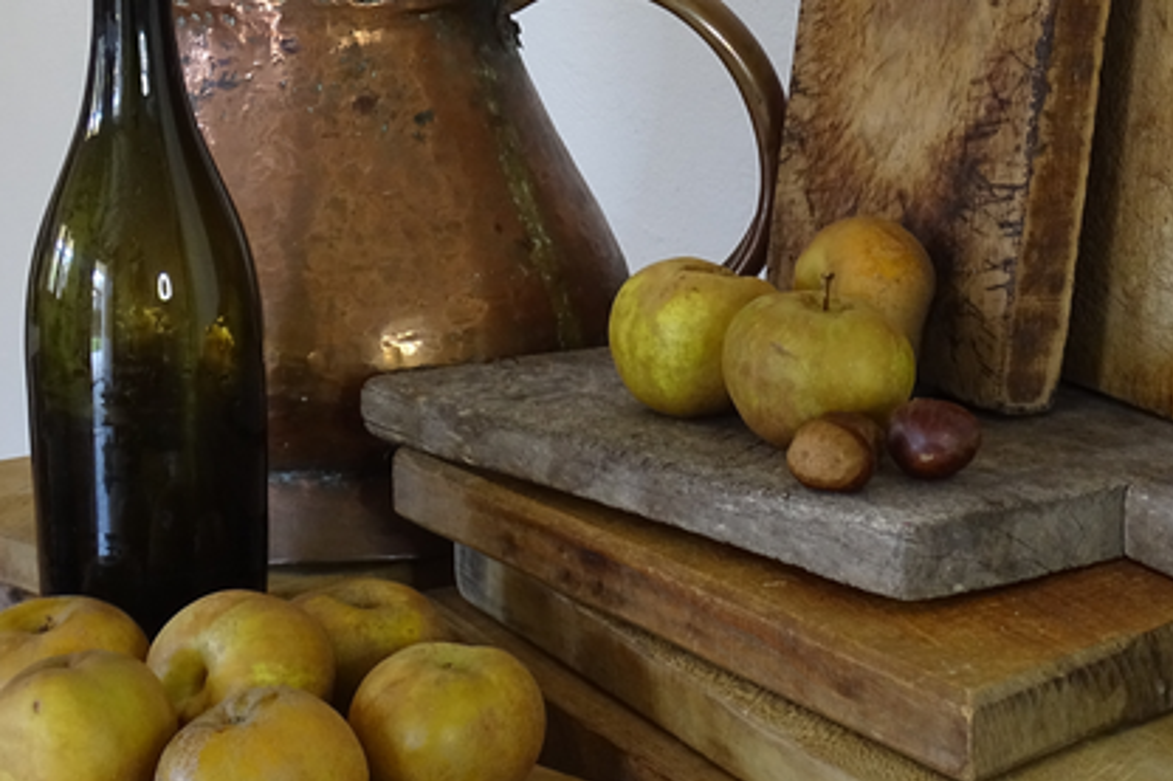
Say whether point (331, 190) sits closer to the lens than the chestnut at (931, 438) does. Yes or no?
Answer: No.
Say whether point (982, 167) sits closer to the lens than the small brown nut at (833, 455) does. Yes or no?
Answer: No.
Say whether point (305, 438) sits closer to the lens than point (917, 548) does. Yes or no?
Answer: No.
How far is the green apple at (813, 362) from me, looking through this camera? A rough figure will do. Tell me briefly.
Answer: In camera coordinates, the green apple at (813, 362) has a depth of 98 centimetres.
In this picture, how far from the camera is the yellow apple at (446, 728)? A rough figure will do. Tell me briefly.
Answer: Relative to the camera, the yellow apple at (446, 728) sits at a depth of 89 centimetres.
